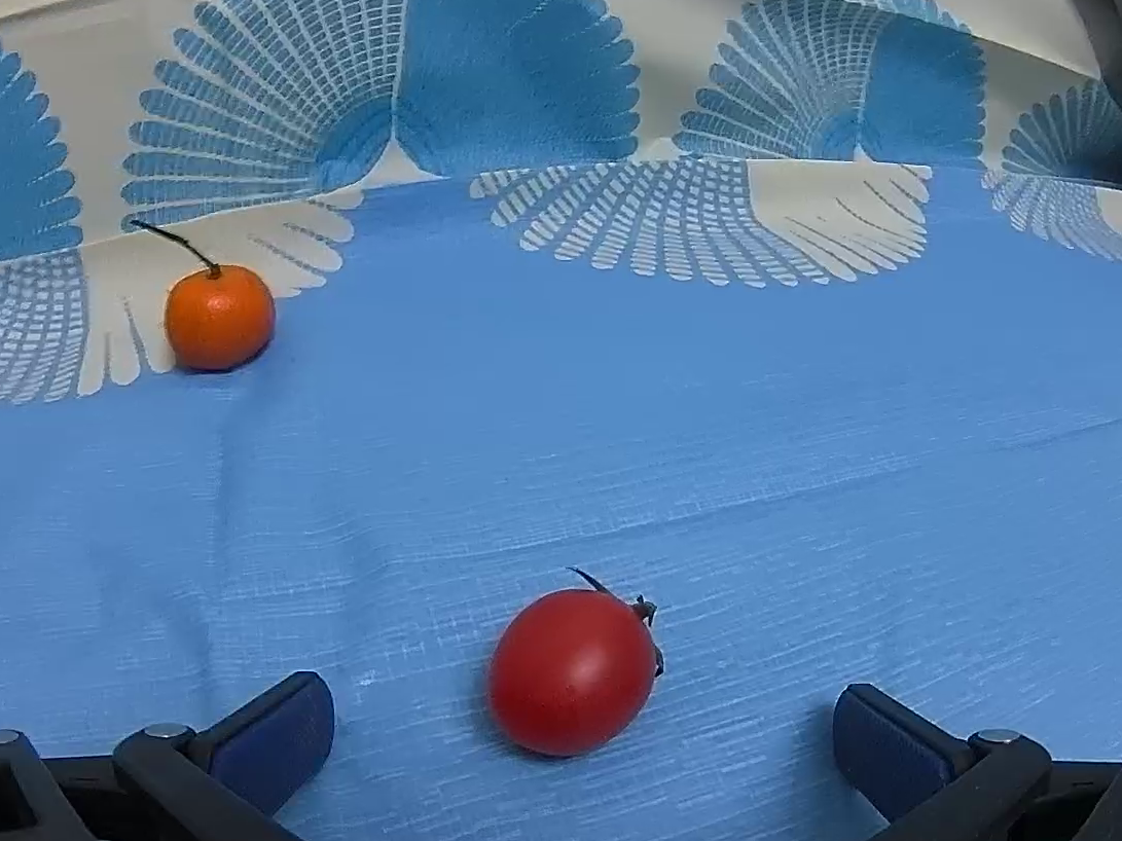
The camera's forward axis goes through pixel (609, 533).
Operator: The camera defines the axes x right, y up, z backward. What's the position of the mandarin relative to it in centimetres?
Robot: -11.7, 6.2, -22.3
